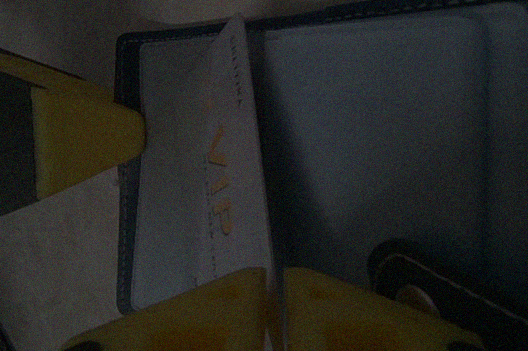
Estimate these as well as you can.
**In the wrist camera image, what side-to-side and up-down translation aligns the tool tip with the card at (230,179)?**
left: 11 millimeters; up: 5 millimeters

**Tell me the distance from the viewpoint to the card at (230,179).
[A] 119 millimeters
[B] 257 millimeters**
A

